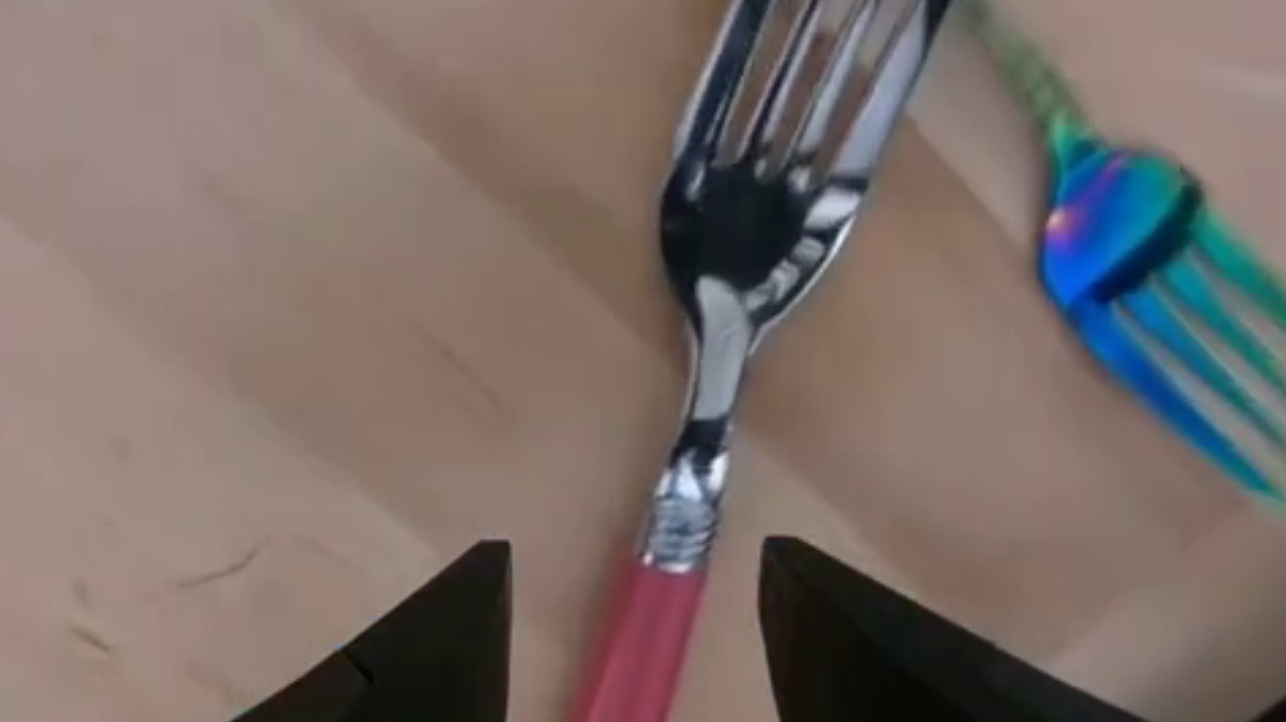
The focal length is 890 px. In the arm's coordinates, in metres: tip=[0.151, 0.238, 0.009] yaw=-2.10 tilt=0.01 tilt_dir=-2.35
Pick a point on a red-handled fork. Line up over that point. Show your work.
Red-handled fork: pixel (704, 333)
Going straight down, the gripper lands at: (636, 502)
Error right in the image ≈ 0.009 m
Error up in the image ≈ 0.025 m
Image right, in the arm's axes = (cos(yaw), sin(yaw)) = (cos(-2.10), sin(-2.10)) = (-0.505, -0.863)
Image up, in the arm's axes = (-sin(yaw), cos(yaw)) = (0.863, -0.505)
Move = error right × image right + error up × image up = 0.009 × (-0.505, -0.863) + 0.025 × (0.863, -0.505) = (0.017, -0.020) m
Target = tip + move = (0.151, 0.238) + (0.017, -0.020) = (0.168, 0.218) m
Length of the move = √(0.017² + (-0.020)²) = 0.026 m
Lined up already (within 0.02 m)? 0.026 ≥ 0.02, so no
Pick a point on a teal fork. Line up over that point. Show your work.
Teal fork: pixel (1156, 262)
Going straight down, the gripper lands at: (636, 502)
Error right in the image ≈ 0.068 m
Error up in the image ≈ 0.035 m
Image right, in the arm's axes = (cos(yaw), sin(yaw)) = (cos(-2.10), sin(-2.10)) = (-0.505, -0.863)
Image up, in the arm's axes = (-sin(yaw), cos(yaw)) = (0.863, -0.505)
Move = error right × image right + error up × image up = 0.068 × (-0.505, -0.863) + 0.035 × (0.863, -0.505) = (-0.004, -0.076) m
Target = tip + move = (0.151, 0.238) + (-0.004, -0.076) = (0.147, 0.162) m
Length of the move = √((-0.004)² + (-0.076)²) = 0.076 m
Lined up already (within 0.02 m)? 0.076 ≥ 0.02, so no
